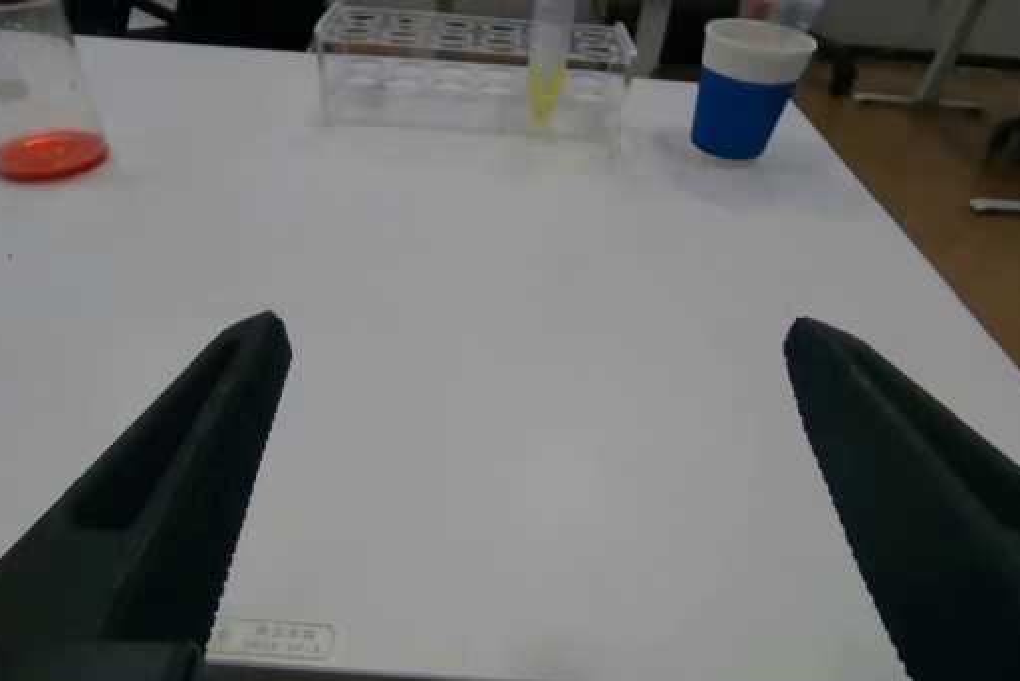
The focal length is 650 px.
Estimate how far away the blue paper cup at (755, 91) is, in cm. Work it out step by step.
Physical size ≈ 6.6 cm
Edge pixels: (698, 83), (791, 96)
Size in the image = sqrt((791 - 698)^2 + (96 - 83)^2) = 94 px
Distance = focal length * physical size / size in the image = 650 * 6.6 / 94 = 45.6 cm
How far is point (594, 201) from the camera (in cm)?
45.0
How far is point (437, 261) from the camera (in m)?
0.386
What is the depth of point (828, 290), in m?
0.389
